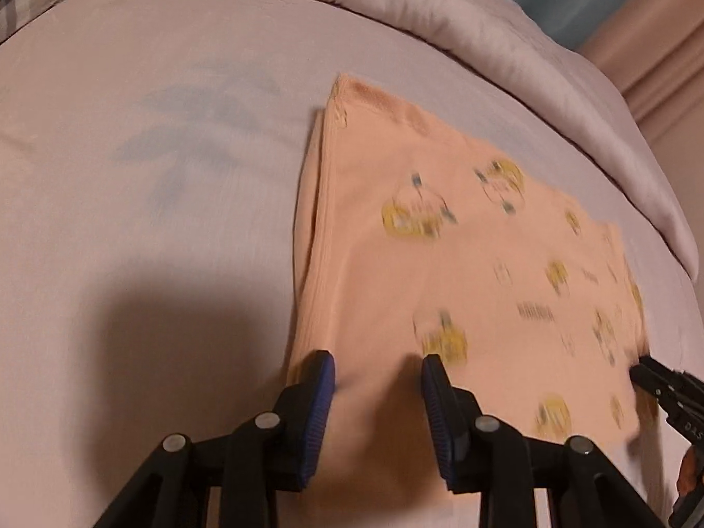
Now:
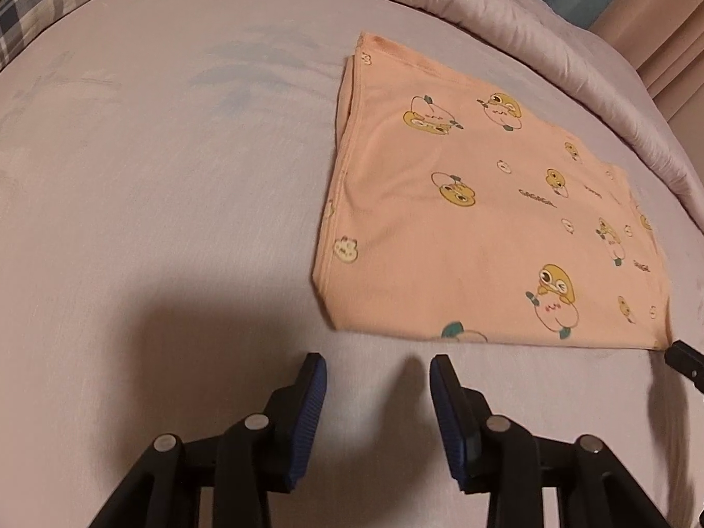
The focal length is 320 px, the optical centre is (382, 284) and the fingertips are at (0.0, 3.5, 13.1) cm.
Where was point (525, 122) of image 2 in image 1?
[527, 196]
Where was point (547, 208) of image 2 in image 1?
[546, 327]
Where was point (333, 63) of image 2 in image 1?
[297, 119]
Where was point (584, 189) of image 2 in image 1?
[583, 277]
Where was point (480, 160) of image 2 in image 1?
[475, 273]
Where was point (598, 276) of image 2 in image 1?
[594, 389]
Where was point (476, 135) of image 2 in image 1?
[471, 230]
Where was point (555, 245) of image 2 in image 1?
[554, 374]
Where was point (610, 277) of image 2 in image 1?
[605, 382]
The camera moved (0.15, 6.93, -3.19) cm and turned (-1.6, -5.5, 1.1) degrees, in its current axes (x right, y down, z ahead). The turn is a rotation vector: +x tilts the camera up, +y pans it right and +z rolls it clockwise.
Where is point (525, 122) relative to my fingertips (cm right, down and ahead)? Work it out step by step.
Match in image 1: (527, 196)
Lens distortion: too large to triangulate
Depth ≈ 24.4 cm
Right of the camera ≈ 13.1 cm
Down from the camera ≈ -14.8 cm
Offset = (right, down, depth) − fingertips = (13.1, -14.8, 24.4) − (0.0, 3.5, 13.1) = (13.1, -18.3, 11.3) cm
Between the fingers? no
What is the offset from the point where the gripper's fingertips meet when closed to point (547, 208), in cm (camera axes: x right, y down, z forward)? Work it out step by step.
Match in image 1: (546, 327)
Lens distortion: too large to triangulate
Depth ≈ 19.8 cm
Right of the camera ≈ 11.5 cm
Down from the camera ≈ -5.3 cm
Offset = (right, down, depth) − fingertips = (11.5, -5.3, 19.8) − (0.0, 3.5, 13.1) = (11.5, -8.8, 6.7) cm
Between the fingers? no
